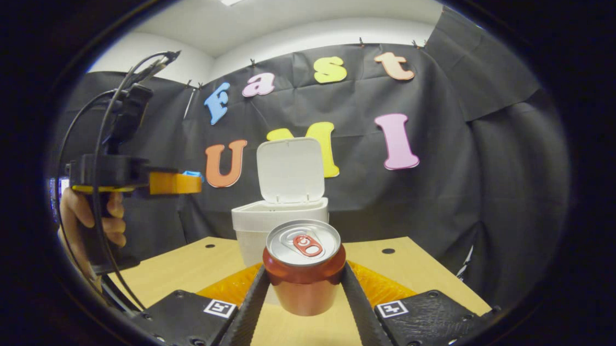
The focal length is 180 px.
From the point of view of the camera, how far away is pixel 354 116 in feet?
2.629

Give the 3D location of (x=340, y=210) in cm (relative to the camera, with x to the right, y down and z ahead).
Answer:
(14.9, 19.0, 76.1)

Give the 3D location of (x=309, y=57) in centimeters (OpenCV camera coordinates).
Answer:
(0.9, -89.1, 92.1)

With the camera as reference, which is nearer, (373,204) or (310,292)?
(310,292)

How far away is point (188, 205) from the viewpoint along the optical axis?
95.9 centimetres

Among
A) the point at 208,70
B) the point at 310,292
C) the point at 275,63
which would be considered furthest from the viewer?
the point at 208,70

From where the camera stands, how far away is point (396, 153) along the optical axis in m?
0.698

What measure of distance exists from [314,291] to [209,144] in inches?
45.40

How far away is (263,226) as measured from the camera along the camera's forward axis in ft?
0.989

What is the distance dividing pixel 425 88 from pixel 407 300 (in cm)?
101.4

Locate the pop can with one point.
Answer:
(304, 269)

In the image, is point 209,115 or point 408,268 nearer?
point 408,268

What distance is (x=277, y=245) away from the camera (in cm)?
10.8

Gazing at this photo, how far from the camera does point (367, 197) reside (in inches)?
28.90

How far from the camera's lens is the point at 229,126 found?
3.214ft

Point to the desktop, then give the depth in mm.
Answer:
(394, 269), 431 mm

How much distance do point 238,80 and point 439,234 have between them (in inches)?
64.22

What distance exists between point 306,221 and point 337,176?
678 mm

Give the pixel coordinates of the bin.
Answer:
(279, 220)

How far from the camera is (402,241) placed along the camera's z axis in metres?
0.643
